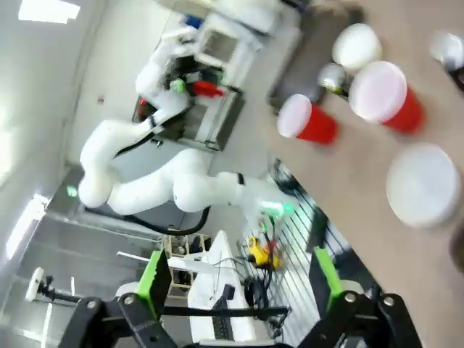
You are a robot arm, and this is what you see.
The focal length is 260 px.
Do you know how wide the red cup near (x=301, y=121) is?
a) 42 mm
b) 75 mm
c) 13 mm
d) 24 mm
b
